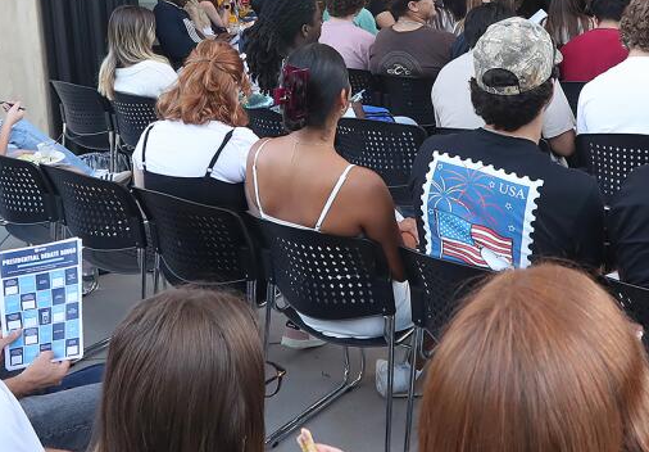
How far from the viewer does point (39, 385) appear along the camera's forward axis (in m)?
2.25

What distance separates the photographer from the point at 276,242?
9.44 ft

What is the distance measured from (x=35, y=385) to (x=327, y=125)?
1.13 metres

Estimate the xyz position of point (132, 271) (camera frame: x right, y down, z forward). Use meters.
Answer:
(-0.74, 0.17, 3.79)

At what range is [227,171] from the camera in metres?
3.34

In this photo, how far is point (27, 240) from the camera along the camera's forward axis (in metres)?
4.33

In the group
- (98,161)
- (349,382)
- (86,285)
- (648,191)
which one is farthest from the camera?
(98,161)

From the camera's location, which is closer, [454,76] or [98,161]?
[454,76]

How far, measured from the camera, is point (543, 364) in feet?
3.10

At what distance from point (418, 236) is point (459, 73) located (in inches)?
54.8

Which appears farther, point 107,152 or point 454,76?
point 107,152

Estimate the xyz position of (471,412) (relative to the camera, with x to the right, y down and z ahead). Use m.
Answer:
(0.15, 0.19, 0.97)

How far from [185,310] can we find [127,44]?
3999 mm

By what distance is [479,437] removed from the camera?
0.96 meters

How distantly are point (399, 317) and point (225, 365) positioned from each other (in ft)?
5.85

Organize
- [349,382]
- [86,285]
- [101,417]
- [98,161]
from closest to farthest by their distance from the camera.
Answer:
[101,417], [349,382], [86,285], [98,161]

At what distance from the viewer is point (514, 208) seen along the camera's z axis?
2.43 m

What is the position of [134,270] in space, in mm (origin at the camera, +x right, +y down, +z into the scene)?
(-735, 162, 3770)

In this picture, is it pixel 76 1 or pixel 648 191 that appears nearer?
pixel 648 191

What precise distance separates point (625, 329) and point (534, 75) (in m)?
1.57

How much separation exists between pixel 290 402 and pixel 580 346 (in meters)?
2.60

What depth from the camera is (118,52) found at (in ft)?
16.7

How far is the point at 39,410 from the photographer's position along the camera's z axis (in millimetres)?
2487
